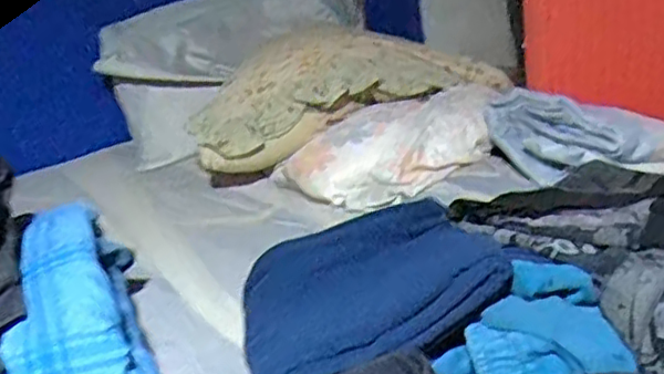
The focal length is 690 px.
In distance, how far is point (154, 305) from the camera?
822 millimetres

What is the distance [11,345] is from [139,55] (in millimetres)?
918

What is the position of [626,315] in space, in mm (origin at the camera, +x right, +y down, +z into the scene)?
(230, 101, 540)

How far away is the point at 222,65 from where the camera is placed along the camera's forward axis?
4.491 ft

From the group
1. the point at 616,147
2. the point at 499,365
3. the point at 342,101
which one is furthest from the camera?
the point at 342,101

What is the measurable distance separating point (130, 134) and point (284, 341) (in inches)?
32.57

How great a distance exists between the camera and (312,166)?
100.9 cm

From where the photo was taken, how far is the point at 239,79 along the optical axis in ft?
3.615

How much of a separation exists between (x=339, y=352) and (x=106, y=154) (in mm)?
889

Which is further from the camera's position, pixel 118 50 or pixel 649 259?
pixel 118 50

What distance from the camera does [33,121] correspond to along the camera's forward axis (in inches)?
49.10

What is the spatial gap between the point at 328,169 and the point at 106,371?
542 mm

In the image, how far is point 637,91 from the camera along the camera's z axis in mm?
1278

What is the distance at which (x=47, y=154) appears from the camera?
50.14 inches

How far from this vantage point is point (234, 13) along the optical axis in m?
1.386

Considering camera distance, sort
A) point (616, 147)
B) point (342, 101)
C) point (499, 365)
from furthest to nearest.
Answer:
point (342, 101) → point (616, 147) → point (499, 365)

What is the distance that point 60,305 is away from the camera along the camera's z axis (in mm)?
537

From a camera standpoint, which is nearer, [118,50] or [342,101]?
[342,101]

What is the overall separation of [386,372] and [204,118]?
63.4 cm

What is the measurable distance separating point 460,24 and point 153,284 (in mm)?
979

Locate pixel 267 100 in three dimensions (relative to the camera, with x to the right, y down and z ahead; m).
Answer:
(-0.097, -0.130, 1.033)

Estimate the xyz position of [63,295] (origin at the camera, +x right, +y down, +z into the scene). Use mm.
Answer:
(-211, 86, 544)
